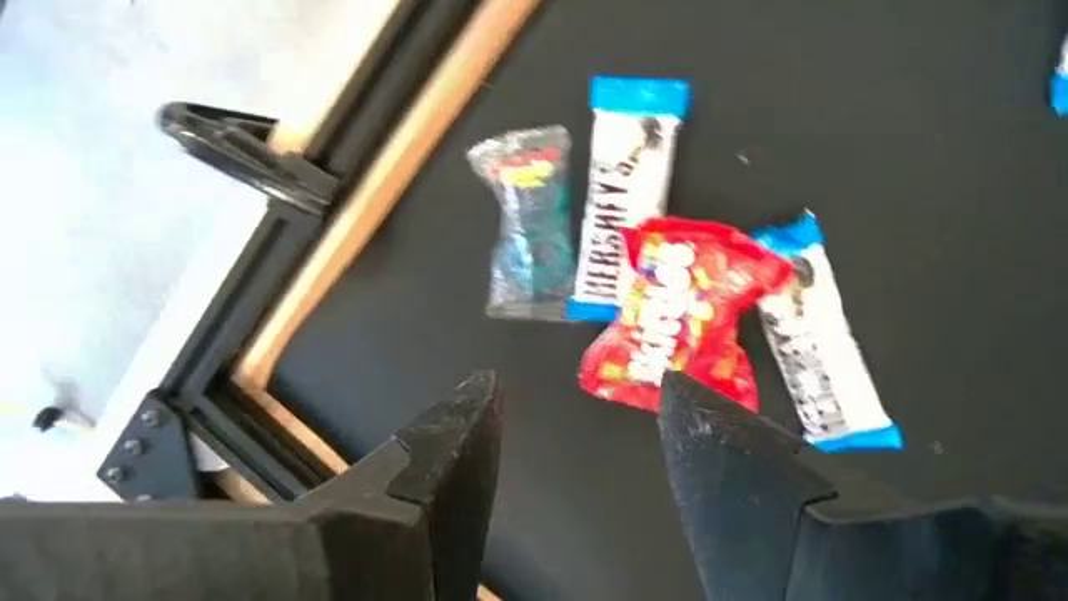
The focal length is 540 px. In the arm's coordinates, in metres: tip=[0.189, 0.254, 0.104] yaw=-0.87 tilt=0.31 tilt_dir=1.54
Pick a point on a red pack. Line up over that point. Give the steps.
Red pack: pixel (678, 318)
Spot straight below the gripper: (624, 321)
Offset right in the image ≈ 0.019 m
Offset up in the image ≈ 0.002 m
Image right, in the arm's axes = (cos(yaw), sin(yaw)) = (cos(-0.87), sin(-0.87)) = (0.645, -0.764)
Image up, in the arm's axes = (-sin(yaw), cos(yaw)) = (0.764, 0.645)
Move = offset right · image right + offset up · image up = 0.019 · (0.645, -0.764) + 0.002 · (0.764, 0.645) = (0.014, -0.013) m
Target = tip + move = (0.189, 0.254) + (0.014, -0.013) = (0.203, 0.241) m
Distance to move = √(0.014² + (-0.013)²) = 0.019 m
Lined up already (within 0.02 m)? 0.019 < 0.02, so yes
